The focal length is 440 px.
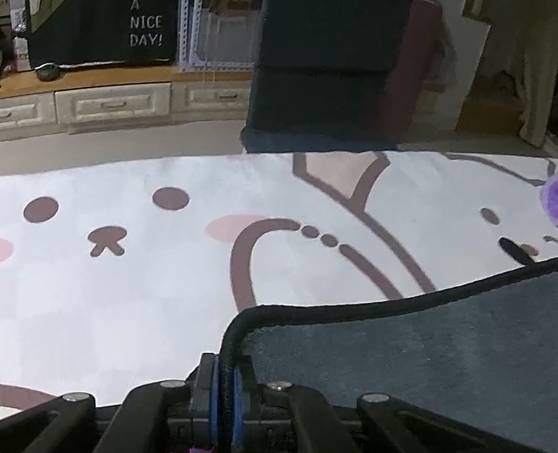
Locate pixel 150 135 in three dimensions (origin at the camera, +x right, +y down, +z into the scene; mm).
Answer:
(-533, -393, 1792)

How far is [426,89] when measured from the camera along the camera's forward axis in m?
2.196

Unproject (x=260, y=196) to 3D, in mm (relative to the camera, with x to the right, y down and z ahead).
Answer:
(-13, -21, 311)

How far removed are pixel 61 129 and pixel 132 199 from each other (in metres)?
1.668

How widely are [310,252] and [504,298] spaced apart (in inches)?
4.89

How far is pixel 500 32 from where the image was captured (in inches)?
95.94

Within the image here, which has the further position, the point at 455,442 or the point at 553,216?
the point at 553,216

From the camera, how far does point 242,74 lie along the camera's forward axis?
1821 mm

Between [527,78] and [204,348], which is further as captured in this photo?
[527,78]

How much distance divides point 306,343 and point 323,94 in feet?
3.132

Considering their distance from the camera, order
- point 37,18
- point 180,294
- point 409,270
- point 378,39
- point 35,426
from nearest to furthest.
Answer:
point 35,426 → point 180,294 → point 409,270 → point 378,39 → point 37,18

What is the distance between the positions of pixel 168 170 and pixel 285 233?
10.0cm

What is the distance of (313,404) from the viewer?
0.311 ft

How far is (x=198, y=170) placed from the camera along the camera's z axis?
0.320m

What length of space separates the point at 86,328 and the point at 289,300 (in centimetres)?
11.0

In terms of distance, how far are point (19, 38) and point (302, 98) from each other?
1.326 m

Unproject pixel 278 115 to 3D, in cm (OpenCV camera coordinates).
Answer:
(0.3, -26.8, 104.5)

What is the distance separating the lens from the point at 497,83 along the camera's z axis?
2.674 meters

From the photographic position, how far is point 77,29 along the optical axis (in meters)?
1.527

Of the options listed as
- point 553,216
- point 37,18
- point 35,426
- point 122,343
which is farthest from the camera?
point 37,18

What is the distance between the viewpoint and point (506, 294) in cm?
23.5

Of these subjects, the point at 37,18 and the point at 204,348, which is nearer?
the point at 204,348

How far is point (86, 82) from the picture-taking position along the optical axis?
1614mm
